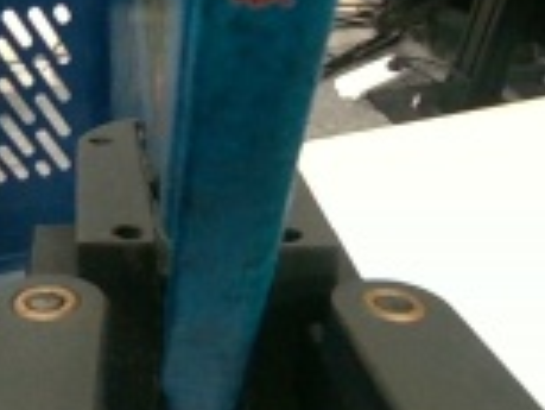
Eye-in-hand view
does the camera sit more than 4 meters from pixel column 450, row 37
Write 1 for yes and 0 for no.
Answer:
0
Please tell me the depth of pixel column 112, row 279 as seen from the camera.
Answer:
0.084 meters
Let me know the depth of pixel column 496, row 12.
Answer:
1.686 meters
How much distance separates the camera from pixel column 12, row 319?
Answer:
0.071 meters
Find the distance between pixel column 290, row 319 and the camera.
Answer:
0.086 meters
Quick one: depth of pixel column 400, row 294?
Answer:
0.085 meters
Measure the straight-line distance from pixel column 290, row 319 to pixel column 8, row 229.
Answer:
0.308 meters
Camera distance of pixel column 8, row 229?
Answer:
0.365 meters
